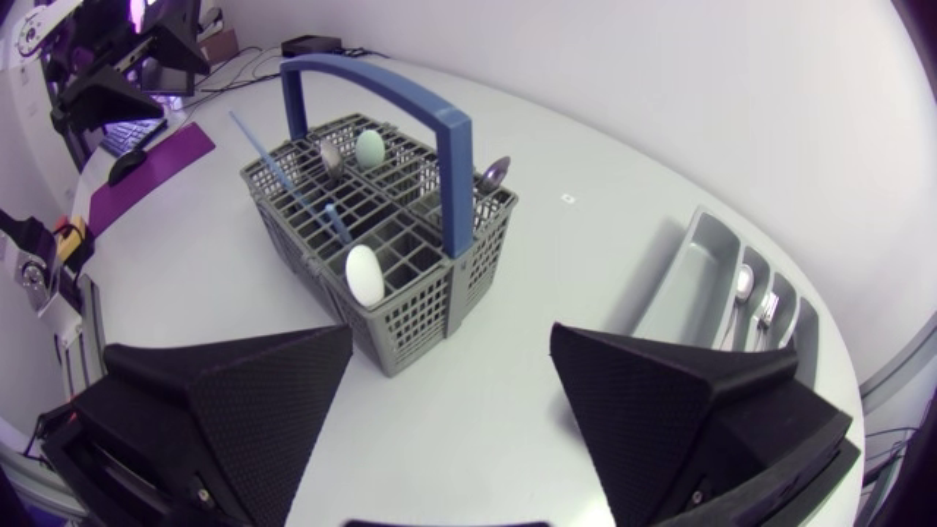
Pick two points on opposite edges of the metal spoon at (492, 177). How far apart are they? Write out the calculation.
True size ≈ 3.2 cm
Opposite edges: (480, 190), (510, 160)
Apparent size = sqrt((510 - 480)^2 + (190 - 160)^2) = 42 px
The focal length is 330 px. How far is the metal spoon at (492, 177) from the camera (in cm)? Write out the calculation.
Distance from the camera = focal length * true size / apparent size = 330 * 3.2 / 42 = 25.1 cm
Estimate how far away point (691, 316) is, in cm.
32.1
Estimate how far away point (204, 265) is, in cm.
33.2
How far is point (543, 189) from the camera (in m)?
0.458
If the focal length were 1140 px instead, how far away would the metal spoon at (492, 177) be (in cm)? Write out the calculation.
Distance from the camera = focal length * true size / apparent size = 1140 * 3.2 / 42 = 86.9 cm
